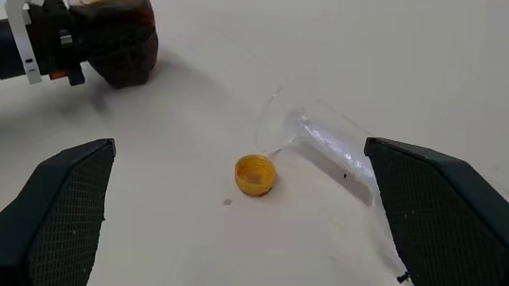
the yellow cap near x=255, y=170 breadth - 3.0 cm
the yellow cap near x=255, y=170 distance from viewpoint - 28.1 cm
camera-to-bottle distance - 31.1 cm
